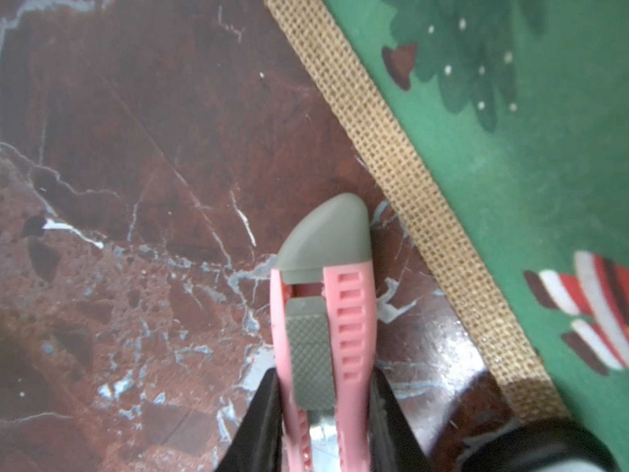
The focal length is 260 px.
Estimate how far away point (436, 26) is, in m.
0.069
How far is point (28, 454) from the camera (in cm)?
12.1
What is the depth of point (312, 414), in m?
0.087
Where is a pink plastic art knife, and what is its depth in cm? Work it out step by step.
Location: (324, 323)
Edges: (272, 337), (376, 331)
Span in the image = √((376 − 272)² + (337 − 331)²) = 104 px
Physical span ≈ 3.1 cm
Depth = focal length × physical span / span in the image = 260 × 3.1 / 104 = 7.8 cm
